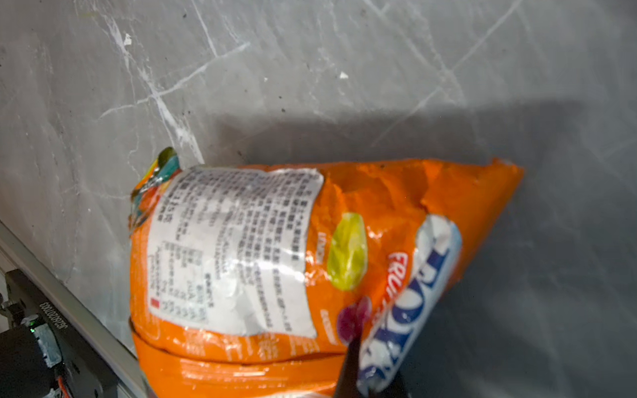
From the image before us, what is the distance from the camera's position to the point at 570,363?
8.5 centimetres

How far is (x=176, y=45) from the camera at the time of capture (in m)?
0.160

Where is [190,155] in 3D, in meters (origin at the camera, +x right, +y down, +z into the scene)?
(-0.060, -0.021, 0.172)

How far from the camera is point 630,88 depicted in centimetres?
6.3

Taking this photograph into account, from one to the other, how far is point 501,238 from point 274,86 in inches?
3.68

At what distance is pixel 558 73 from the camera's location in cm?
7.1

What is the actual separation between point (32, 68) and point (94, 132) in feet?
0.311

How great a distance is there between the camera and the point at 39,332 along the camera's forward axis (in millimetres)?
337

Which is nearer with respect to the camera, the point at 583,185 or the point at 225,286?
the point at 583,185

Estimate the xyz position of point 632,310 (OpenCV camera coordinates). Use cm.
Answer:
(7.6, 2.5, 7.3)

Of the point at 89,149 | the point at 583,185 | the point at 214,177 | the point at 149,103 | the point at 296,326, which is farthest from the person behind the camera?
the point at 89,149

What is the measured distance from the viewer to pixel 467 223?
0.231 ft

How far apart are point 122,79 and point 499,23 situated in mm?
194

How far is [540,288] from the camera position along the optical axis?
0.280 feet

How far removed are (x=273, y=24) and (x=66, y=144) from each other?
0.212 m

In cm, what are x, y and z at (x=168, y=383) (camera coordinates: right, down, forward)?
(-4.5, 5.2, 11.7)

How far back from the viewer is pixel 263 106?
0.135m

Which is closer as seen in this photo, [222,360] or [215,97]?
[222,360]

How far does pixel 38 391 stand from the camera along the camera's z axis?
0.332 meters

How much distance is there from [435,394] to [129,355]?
0.242 m

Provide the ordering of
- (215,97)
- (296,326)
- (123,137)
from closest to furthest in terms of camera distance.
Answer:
(296,326) < (215,97) < (123,137)

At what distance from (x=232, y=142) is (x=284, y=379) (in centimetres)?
9.1
